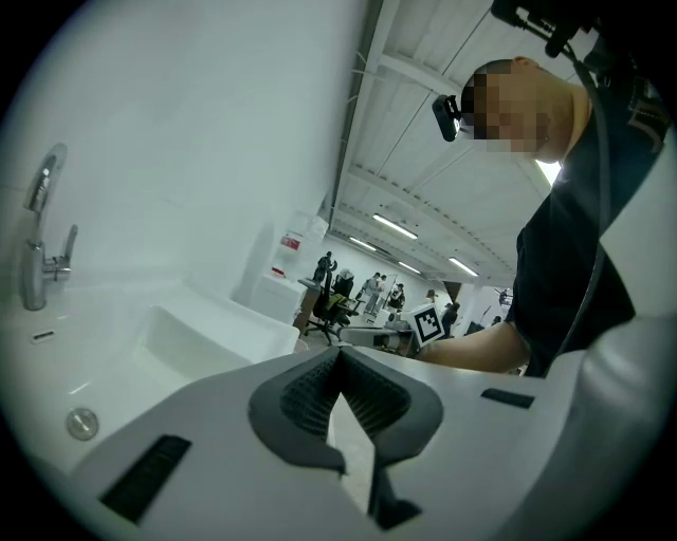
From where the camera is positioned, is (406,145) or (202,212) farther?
(406,145)

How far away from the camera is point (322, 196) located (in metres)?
2.630

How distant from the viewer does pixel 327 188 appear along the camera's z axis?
278.4 cm

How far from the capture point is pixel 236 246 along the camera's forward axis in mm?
821

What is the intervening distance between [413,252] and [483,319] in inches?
146.02

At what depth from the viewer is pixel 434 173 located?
6.461ft

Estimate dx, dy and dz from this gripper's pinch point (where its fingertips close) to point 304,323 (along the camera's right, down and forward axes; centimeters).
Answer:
(-45.3, 63.9, 187.6)

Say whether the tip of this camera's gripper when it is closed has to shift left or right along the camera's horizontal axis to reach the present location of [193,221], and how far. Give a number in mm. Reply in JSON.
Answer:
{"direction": "left", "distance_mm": 531}

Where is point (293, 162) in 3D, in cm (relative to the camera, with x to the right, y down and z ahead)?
(-32.8, -78.7, 101.4)

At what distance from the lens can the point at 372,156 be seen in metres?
2.211

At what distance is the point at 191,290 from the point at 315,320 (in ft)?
8.564

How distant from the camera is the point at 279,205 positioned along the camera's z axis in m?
1.171

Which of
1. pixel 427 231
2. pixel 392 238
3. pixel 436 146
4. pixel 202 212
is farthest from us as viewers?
pixel 392 238

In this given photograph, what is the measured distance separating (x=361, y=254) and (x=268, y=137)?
4697 millimetres

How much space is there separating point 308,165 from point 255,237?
0.851 metres

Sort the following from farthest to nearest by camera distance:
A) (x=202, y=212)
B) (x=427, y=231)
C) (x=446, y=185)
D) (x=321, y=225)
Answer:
(x=427, y=231) → (x=446, y=185) → (x=321, y=225) → (x=202, y=212)

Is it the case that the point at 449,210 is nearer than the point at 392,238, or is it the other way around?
the point at 449,210

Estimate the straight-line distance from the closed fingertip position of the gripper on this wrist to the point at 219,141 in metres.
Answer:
0.696

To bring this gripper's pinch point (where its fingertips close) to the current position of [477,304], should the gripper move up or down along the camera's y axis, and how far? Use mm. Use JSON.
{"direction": "down", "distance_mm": 1232}

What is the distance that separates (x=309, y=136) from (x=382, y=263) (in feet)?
15.218

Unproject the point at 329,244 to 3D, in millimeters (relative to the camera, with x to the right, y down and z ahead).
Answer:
(-298, -835, 5132)

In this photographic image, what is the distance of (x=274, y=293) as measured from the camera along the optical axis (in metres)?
0.948

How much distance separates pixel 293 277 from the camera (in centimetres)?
101.7

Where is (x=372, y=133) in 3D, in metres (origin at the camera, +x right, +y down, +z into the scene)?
(0.462, -1.855, 1.759)

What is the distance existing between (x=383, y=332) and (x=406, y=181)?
293.3 centimetres

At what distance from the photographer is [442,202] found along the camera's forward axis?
8.162ft

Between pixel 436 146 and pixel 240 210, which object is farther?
pixel 436 146
